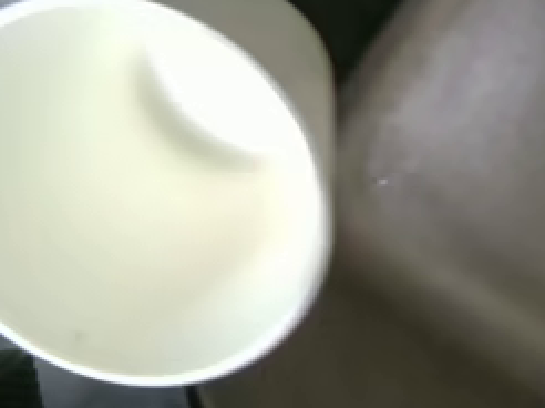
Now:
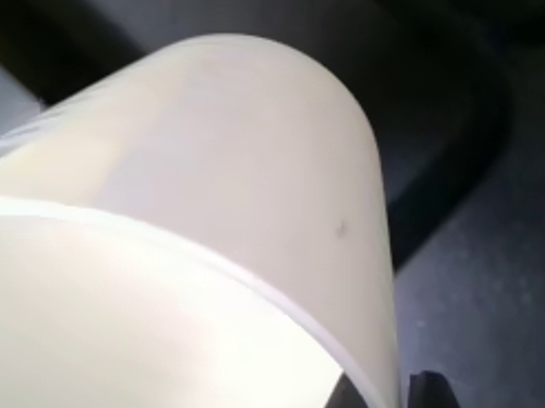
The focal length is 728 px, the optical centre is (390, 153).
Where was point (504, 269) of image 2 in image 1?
out of view
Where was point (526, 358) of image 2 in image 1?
out of view
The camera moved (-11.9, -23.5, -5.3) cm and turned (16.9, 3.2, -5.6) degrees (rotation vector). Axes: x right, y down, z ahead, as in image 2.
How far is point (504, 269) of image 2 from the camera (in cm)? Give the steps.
Match in image 1: out of view, so can't triangulate
Depth ~ 22.7 cm
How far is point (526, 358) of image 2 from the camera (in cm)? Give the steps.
Match in image 1: out of view, so can't triangulate
Depth ~ 23.1 cm
